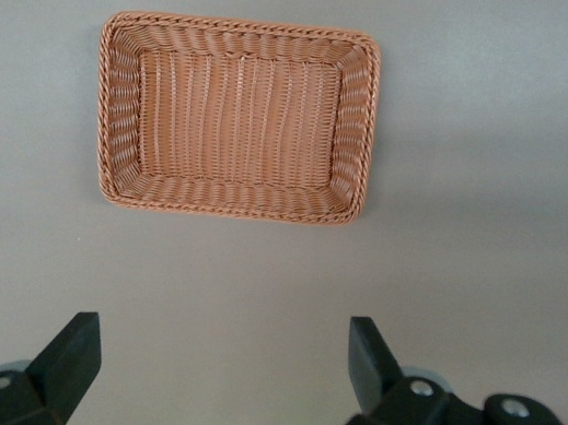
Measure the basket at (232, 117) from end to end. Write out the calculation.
True span ≈ 34.5 cm
Edge pixels: (98, 106), (373, 130)
Span in the image = sqrt((373 - 98)^2 + (130 - 106)^2) = 276 px
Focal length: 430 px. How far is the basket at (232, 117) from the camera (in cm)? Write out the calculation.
Depth = focal length * true span / span in the image = 430 * 34.5 / 276 = 53.8 cm
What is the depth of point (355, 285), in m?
0.64
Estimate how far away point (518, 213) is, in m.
0.61
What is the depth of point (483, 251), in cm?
62.4
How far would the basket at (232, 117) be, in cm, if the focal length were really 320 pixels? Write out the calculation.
Depth = focal length * true span / span in the image = 320 * 34.5 / 276 = 40.0 cm
